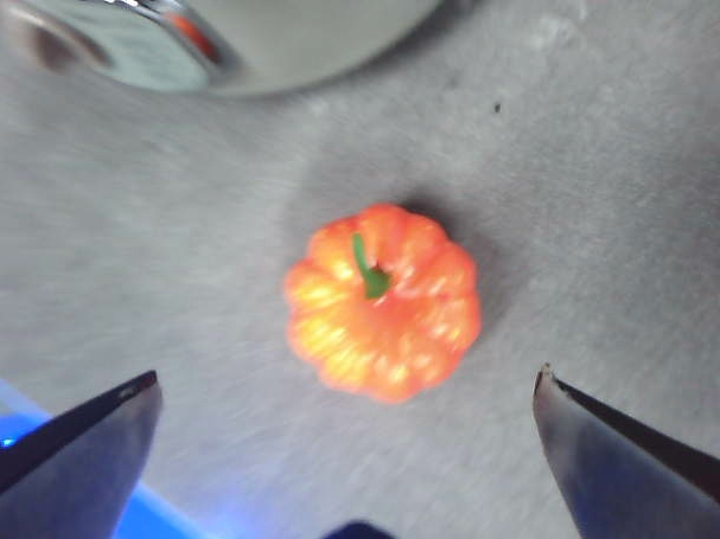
I need to move sideways to line up with the toy pumpkin @ column 382, row 302, and the move is 0.5 inches right.
Ignoring sideways offset, the toy pumpkin @ column 382, row 302 is ahead of the fingertips along the gripper's pointing direction by 3.3 inches.
